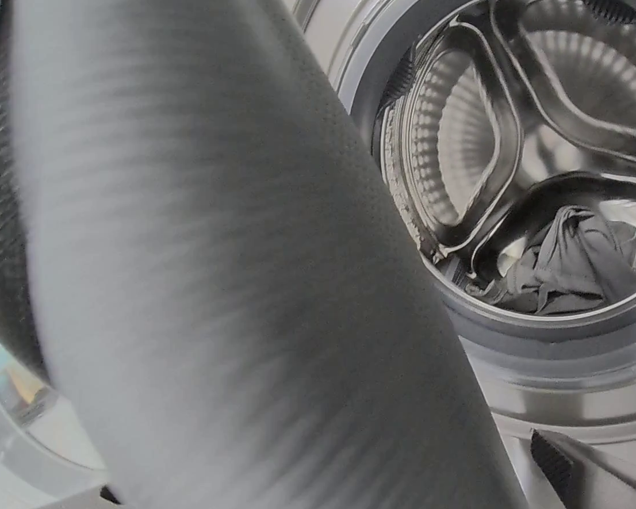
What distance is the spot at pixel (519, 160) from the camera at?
37.8 cm.
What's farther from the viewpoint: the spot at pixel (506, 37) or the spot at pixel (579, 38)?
The spot at pixel (506, 37).
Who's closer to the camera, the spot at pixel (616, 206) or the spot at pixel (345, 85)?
The spot at pixel (345, 85).
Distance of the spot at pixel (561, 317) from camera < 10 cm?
No.
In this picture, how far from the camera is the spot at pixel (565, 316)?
22.8 cm.
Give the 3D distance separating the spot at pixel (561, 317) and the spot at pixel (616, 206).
24.5 cm.
